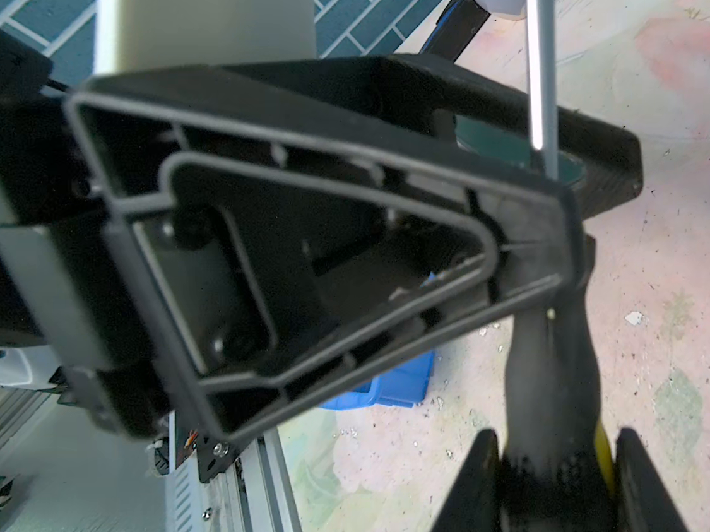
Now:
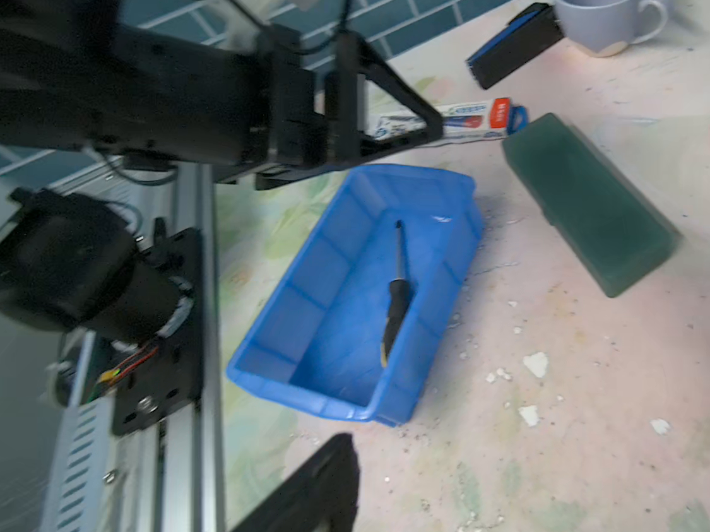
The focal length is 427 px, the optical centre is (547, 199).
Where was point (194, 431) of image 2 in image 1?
[261, 459]
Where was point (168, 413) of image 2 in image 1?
[239, 452]
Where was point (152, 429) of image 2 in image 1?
[230, 469]
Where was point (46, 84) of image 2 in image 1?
moved
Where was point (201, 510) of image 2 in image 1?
[279, 518]
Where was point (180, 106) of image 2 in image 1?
moved
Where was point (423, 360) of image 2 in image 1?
hidden
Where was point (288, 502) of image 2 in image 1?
on the gripper
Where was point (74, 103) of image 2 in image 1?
moved
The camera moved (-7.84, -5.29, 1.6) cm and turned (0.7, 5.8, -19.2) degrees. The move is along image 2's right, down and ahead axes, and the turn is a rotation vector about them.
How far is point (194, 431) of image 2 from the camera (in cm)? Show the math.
Match in image 1: (261, 459)
Lens distortion: small, but non-square pixels can throw off triangulation
Depth ≈ 35.2 cm
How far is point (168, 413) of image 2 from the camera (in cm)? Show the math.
Match in image 1: (239, 452)
Lens distortion: small, but non-square pixels can throw off triangulation
Depth ≈ 36.2 cm
